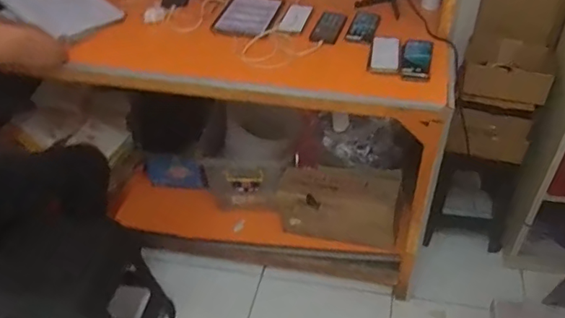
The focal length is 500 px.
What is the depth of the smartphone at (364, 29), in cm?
151.1
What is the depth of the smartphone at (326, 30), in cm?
150.5
